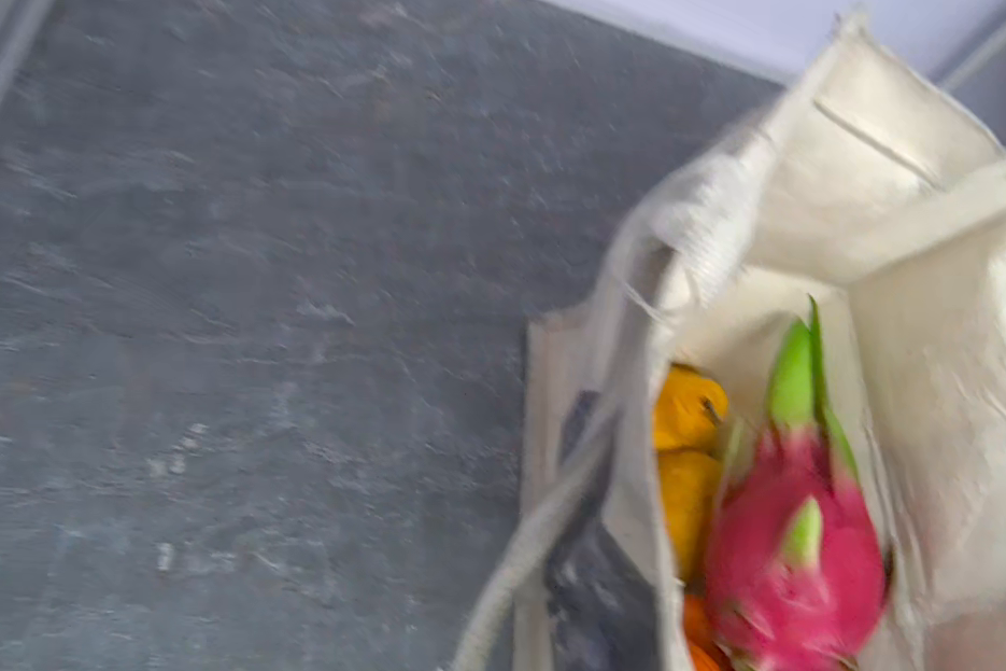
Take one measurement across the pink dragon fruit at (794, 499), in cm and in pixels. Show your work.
True span ≈ 7.5 cm
Edge pixels: (713, 522), (859, 482)
Span in the image = sqrt((859 - 713)^2 + (522 - 482)^2) = 151 px
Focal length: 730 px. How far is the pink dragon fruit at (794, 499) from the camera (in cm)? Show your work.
Distance from the camera = focal length * true span / span in the image = 730 * 7.5 / 151 = 36.3 cm
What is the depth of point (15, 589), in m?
0.371
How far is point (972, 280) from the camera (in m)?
0.332
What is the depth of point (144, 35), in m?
0.507
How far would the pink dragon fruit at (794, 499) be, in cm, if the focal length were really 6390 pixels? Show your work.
Distance from the camera = focal length * true span / span in the image = 6390 * 7.5 / 151 = 317.4 cm
